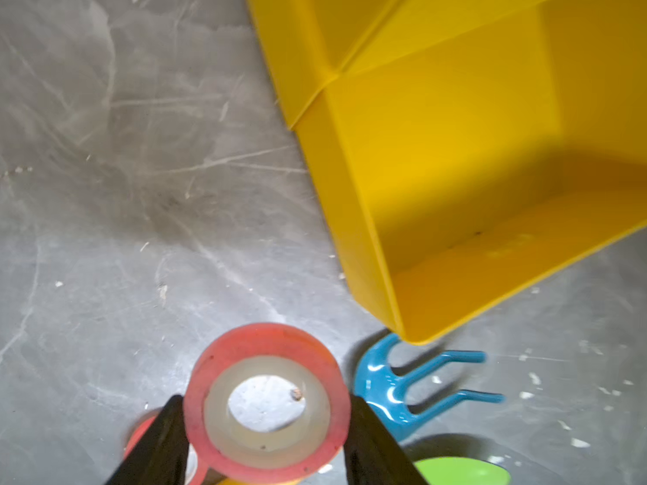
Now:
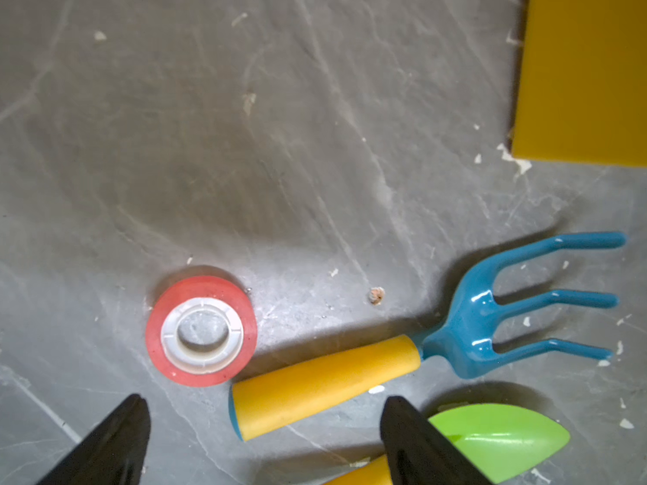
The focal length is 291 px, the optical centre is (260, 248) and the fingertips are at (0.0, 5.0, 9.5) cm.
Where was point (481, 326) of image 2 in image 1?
[392, 395]
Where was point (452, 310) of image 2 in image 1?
[362, 389]
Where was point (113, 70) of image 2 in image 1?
[70, 300]
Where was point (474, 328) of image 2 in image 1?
[387, 398]
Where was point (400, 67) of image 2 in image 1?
[261, 238]
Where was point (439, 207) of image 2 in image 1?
[324, 317]
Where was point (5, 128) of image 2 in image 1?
[8, 355]
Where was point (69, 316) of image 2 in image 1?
[67, 470]
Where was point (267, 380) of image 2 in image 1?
out of view
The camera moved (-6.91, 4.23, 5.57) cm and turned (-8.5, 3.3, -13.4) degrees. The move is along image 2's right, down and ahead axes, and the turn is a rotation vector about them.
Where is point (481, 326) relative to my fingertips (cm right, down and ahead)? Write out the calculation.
Same point in image 1: (392, 395)
Lens distortion: small
Without the rotation = (392, 395) rotated by (8.5, -3.3, 13.4) degrees = (335, 364)
Disparity in x = 335 - 481 = -146 px
Pixels from centre = 335 - 260 = 75 px
Depth = (focal length × move right - pixels from centre × move ahead) / disparity = (291 × (-6.91) - 75 × 5.57) / (-146) = (-2010.81 - 417.75) / (-146) = -2428.56 / (-146) = 16.6 cm
Right of the camera ≈ 12.6 cm
Down from the camera ≈ 4.2 cm
From the fingertips = (right, down, depth) - fingertips = (12.6, 4.2, 16.6) - (0.0, 5.0, 9.5) = (12.6, -0.8, 7.1) cm
Is that point where the fingertips would close? no
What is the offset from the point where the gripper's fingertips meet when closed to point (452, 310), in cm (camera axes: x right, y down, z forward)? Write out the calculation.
Same point in image 1: (362, 389)
Lens distortion: small
Without the rotation = (362, 389) rotated by (8.5, -3.3, 13.4) degrees = (310, 354)
Disparity in x = 310 - 452 = -142 px
Pixels from centre = 310 - 260 = 50 px
Depth = (focal length × move right - pixels from centre × move ahead) / disparity = (291 × (-6.91) - 50 × 5.57) / (-142) = (-2010.81 - 278.5) / (-142) = -2289.31 / (-142) = 16.1 cm
Right of the camera ≈ 10.7 cm
Down from the camera ≈ 3.3 cm
From the fingertips = (right, down, depth) - fingertips = (10.7, 3.3, 16.1) - (0.0, 5.0, 9.5) = (10.7, -1.7, 6.6) cm
Is that point where the fingertips would close? no
